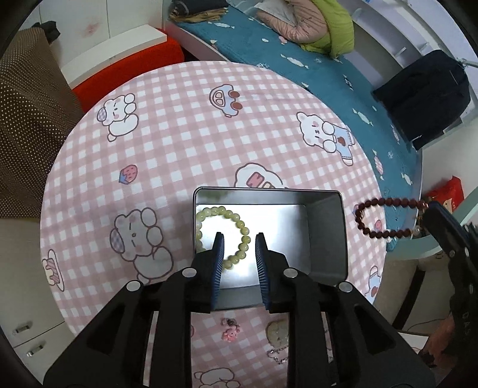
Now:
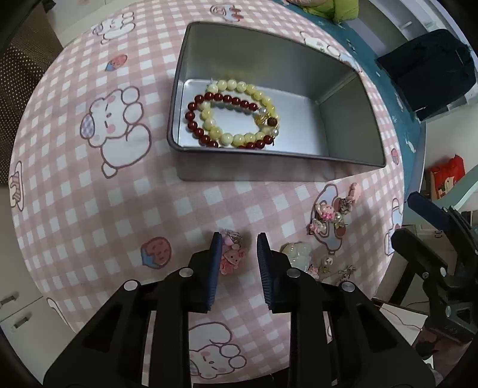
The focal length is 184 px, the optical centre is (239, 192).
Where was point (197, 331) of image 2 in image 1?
[209, 373]
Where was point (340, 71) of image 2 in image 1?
[322, 195]
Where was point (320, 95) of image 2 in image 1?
[307, 203]
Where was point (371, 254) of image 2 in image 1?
hidden
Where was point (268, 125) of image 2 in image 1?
hidden
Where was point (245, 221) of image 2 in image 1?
[243, 311]
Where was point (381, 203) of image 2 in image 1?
[358, 276]
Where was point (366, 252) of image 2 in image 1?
hidden
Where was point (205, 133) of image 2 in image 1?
hidden
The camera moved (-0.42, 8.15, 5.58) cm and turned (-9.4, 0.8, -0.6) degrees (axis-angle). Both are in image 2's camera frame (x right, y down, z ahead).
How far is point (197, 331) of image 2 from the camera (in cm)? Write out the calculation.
Same point in image 1: (209, 373)
Lens distortion: too large to triangulate
Depth by eye: about 11.7 cm
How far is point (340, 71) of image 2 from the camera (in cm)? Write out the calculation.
Same point in image 1: (322, 195)
Lens distortion: too large to triangulate
Depth by eye: about 11.8 cm
